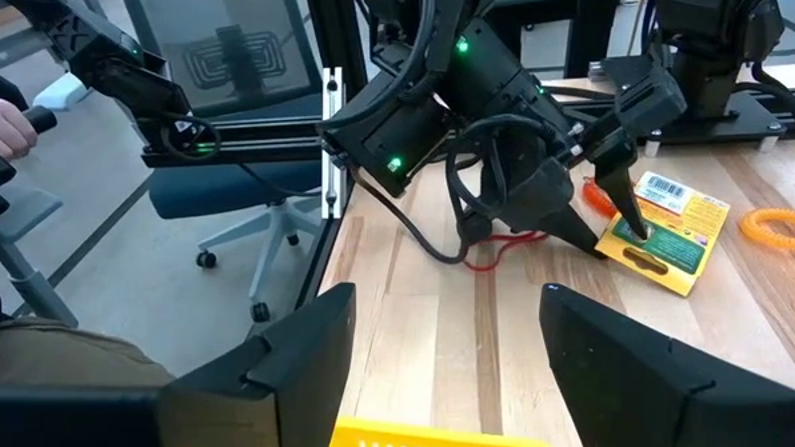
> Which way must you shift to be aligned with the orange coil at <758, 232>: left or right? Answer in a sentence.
With the gripper as reference, the orange coil at <758, 232> sits to the right.
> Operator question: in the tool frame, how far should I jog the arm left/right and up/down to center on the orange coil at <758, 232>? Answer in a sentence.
The gripper should go 26.4 cm to the right and 6.8 cm down.
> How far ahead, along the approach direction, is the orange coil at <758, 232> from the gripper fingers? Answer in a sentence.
The approach depth from the fingertips to the orange coil at <758, 232> is about 21.7 cm.
